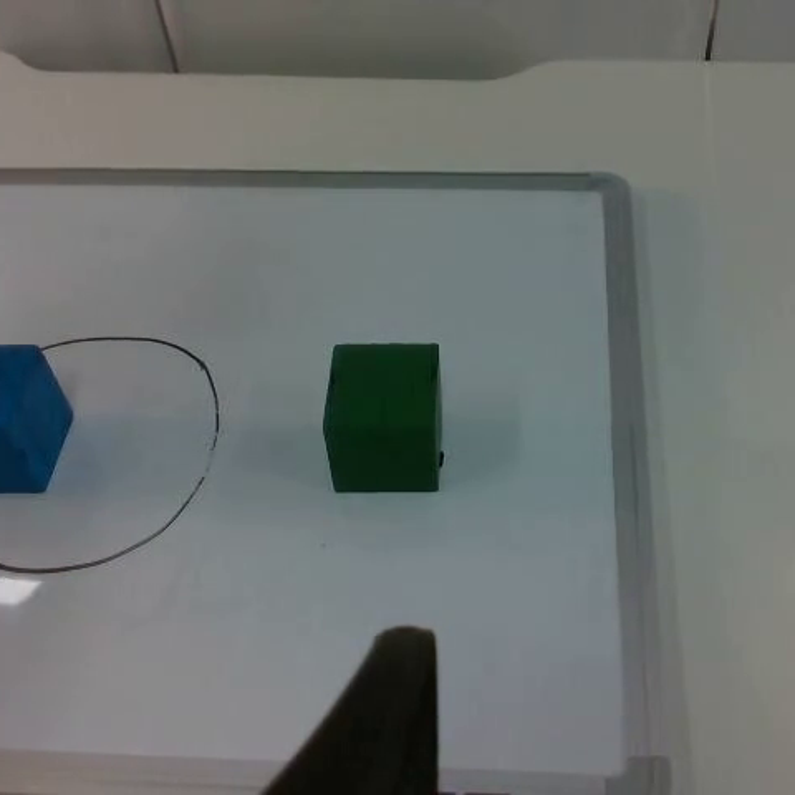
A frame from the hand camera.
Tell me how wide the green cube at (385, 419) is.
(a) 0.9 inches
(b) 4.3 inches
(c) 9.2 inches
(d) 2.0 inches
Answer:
d
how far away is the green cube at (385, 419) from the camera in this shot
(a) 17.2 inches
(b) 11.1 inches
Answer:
a
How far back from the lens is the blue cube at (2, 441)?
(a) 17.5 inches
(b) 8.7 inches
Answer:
a
